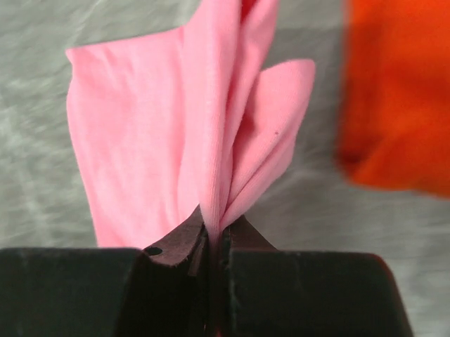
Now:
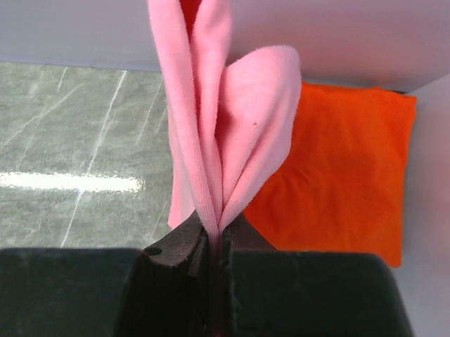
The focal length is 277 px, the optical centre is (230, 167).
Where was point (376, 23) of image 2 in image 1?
out of view
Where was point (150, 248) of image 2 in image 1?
on the gripper
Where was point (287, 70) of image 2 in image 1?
moved
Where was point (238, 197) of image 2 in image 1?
moved
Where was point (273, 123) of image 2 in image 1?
moved
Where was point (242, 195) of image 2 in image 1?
moved
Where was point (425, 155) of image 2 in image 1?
out of view
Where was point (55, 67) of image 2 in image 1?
out of view
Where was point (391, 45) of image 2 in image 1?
out of view
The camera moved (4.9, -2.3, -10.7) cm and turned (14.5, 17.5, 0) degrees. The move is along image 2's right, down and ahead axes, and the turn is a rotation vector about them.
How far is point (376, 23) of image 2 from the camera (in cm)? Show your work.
In image 1: out of view, so can't triangulate
Depth: about 21.1 cm
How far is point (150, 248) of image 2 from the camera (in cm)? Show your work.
In image 1: it moves with the camera, so can't triangulate
Depth: about 7.9 cm
